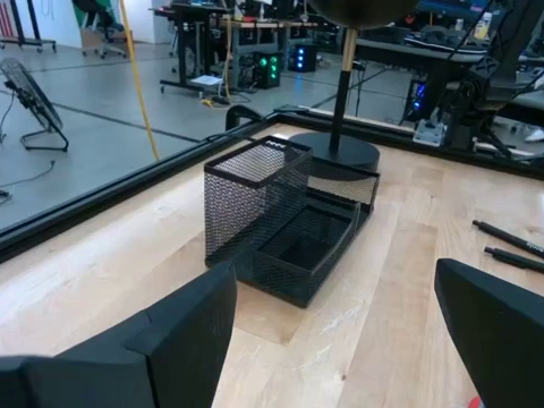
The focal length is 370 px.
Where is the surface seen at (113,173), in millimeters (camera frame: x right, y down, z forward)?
(-1058, -201, 2550)

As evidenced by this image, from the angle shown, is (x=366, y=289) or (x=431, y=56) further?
(x=431, y=56)

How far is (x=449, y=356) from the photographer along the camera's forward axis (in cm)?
26.6

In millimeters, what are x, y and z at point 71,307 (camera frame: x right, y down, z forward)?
(-153, 80, 291)

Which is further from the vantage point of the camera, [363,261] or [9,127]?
[9,127]

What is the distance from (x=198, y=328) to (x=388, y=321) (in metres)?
0.254

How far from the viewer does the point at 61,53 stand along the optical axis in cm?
581.3

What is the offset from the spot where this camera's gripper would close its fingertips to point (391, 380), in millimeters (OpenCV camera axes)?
(65, 102, 138)

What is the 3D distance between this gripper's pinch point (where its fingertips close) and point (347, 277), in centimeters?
24.6

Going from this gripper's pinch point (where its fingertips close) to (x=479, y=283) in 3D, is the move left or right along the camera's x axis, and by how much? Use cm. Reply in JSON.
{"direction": "right", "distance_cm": 3.0}

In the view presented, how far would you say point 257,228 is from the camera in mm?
310

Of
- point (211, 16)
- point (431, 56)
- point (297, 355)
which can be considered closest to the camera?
point (297, 355)

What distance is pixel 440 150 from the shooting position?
0.664m

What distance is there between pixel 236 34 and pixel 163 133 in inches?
85.96

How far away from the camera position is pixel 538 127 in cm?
99.2

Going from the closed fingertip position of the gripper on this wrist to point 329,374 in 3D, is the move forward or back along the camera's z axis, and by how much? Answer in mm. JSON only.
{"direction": "forward", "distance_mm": 140}

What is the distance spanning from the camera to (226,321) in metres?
0.095

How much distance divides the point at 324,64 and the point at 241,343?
20.799 ft

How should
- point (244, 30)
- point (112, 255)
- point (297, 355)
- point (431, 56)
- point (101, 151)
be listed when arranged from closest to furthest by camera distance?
point (297, 355) < point (112, 255) < point (431, 56) < point (101, 151) < point (244, 30)

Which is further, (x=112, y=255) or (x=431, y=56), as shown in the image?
(x=431, y=56)

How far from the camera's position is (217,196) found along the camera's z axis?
0.301 m

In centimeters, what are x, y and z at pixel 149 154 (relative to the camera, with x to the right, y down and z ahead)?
(-94.1, -37.9, 290.5)

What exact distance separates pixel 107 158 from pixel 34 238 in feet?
8.697

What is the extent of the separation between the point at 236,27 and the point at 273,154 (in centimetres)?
492.7

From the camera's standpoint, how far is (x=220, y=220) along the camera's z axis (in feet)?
1.020

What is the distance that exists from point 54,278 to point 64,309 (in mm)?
44

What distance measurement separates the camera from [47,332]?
0.270 meters
